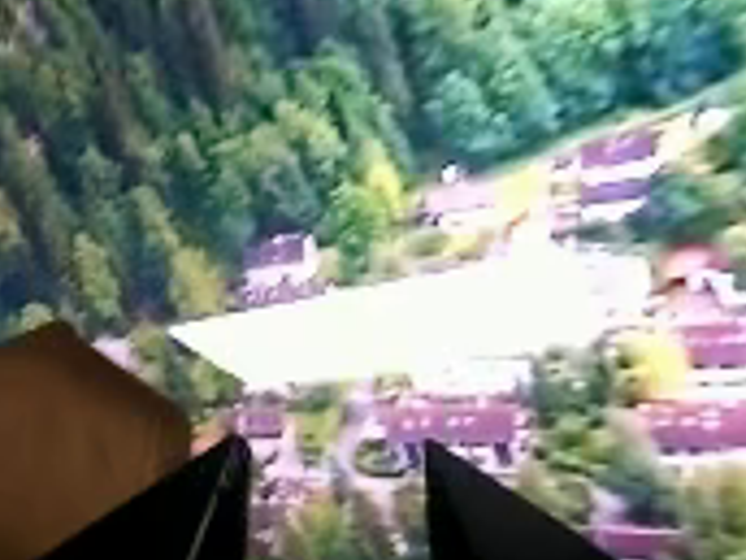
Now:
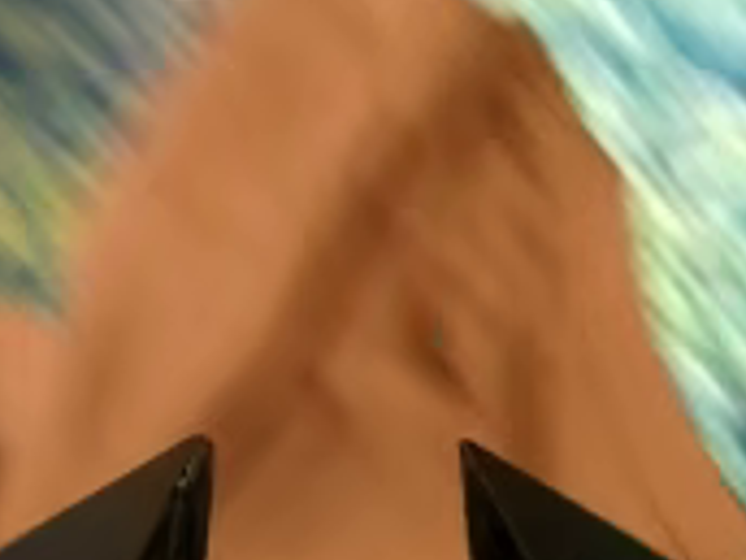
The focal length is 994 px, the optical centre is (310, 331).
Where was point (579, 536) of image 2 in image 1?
on the gripper
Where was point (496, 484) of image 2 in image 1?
on the gripper
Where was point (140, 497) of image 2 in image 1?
on the gripper
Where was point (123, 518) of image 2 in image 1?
on the gripper
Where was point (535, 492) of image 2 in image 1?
on the gripper
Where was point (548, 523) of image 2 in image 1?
on the gripper
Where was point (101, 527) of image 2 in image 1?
on the gripper
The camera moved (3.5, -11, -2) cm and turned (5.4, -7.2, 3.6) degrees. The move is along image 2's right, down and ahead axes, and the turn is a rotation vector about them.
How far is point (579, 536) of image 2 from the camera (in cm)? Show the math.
Same point in image 1: it moves with the camera, so can't triangulate
Estimated depth ≈ 15.1 cm
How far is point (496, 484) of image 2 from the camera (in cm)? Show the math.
Same point in image 1: it moves with the camera, so can't triangulate
Estimated depth ≈ 17.3 cm
